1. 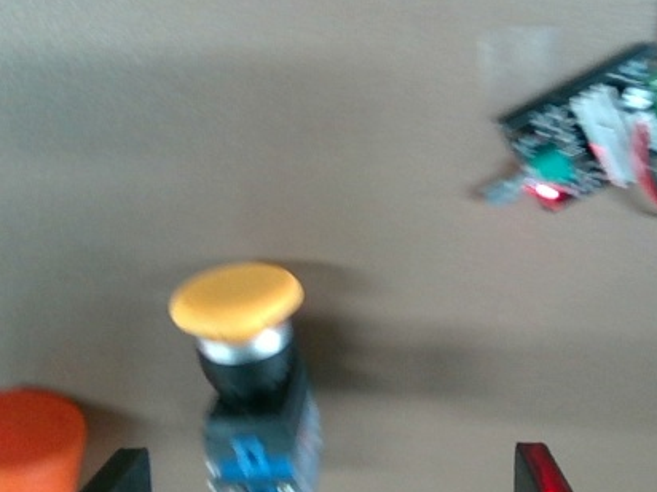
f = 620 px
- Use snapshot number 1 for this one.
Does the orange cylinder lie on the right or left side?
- left
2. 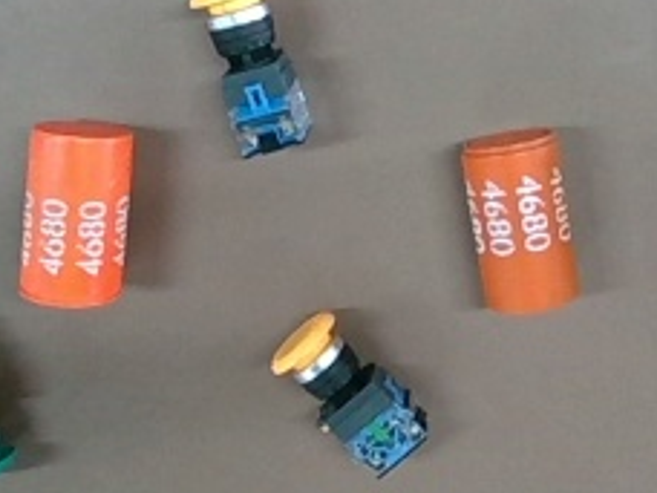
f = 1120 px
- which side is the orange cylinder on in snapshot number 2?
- right
